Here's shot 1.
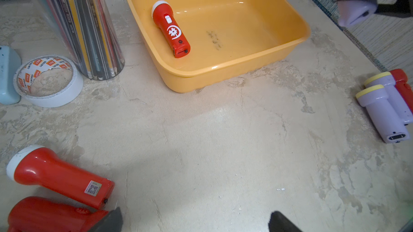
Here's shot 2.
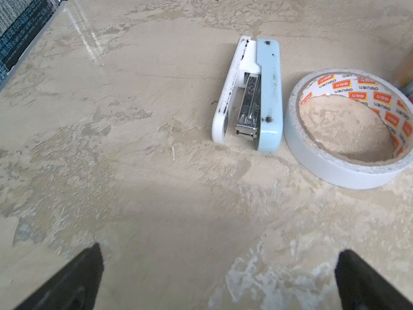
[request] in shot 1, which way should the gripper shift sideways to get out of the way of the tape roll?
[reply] right
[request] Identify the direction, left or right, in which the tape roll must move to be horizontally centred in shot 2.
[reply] left
